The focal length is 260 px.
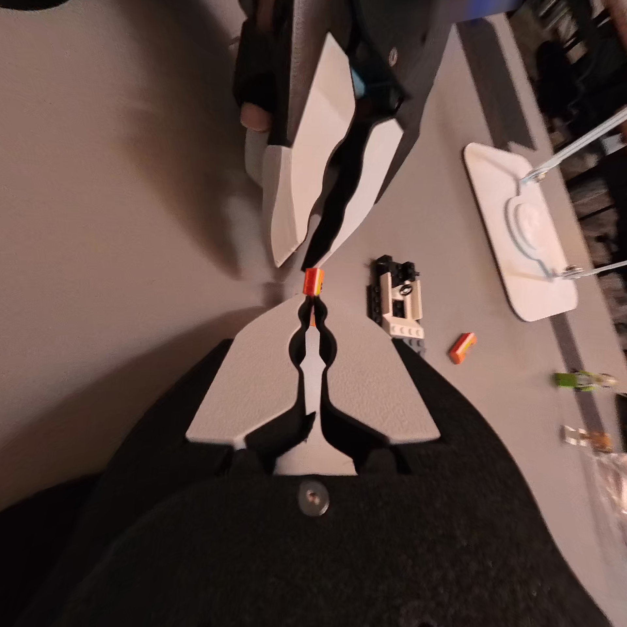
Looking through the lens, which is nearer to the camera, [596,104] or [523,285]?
[523,285]

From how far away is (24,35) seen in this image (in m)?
0.139

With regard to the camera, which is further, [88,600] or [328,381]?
[328,381]

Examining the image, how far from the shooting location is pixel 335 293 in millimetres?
192

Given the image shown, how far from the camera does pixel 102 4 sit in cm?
16.1

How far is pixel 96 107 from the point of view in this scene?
14.7cm

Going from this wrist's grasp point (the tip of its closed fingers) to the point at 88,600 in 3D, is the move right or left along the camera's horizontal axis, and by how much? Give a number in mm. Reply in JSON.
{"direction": "left", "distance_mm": 33}

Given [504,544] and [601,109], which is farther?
[601,109]

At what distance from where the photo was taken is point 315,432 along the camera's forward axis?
0.162m

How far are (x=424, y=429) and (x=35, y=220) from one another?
18.5 centimetres

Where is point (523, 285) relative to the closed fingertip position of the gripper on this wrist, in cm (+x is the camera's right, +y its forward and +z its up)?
(24.6, 16.3, 2.5)

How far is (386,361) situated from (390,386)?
0.40 inches

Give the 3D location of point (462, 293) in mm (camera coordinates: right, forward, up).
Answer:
(146, 259, 20)

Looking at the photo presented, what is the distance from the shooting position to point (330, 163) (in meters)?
0.163

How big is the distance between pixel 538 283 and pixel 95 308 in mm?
431

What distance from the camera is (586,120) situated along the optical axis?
1.342 meters

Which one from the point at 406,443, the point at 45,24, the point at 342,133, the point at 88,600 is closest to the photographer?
the point at 88,600

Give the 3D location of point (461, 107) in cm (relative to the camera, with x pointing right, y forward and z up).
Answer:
(19.1, 34.0, 26.6)

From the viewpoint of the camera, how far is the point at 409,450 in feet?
0.201

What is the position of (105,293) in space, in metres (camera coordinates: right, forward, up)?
(-0.103, 0.131, 0.010)

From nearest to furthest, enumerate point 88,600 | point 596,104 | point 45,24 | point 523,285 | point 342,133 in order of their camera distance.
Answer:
point 88,600 < point 342,133 < point 45,24 < point 523,285 < point 596,104

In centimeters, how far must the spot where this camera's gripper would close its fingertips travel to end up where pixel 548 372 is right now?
31.6

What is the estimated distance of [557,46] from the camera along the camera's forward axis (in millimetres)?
1524

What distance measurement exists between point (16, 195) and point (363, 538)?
192 millimetres

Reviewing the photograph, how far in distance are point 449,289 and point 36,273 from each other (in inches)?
11.34

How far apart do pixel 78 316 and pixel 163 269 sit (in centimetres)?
4.3

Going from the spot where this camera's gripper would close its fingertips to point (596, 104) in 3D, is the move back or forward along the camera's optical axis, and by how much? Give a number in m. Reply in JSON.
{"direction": "forward", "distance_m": 1.091}
